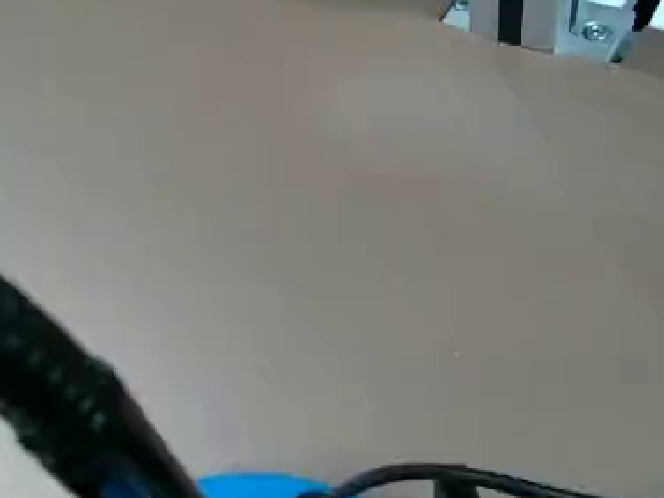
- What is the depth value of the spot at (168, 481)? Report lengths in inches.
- About 3.4 in from the camera.
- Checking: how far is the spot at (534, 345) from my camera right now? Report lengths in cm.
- Roughly 21.6 cm.
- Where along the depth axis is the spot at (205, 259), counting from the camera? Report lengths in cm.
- 25.8 cm.
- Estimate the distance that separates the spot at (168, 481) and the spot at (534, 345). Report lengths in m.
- It comes to 0.155 m.
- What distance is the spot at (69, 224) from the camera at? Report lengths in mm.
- Somewhere near 281 mm.
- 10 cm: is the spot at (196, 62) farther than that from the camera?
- Yes
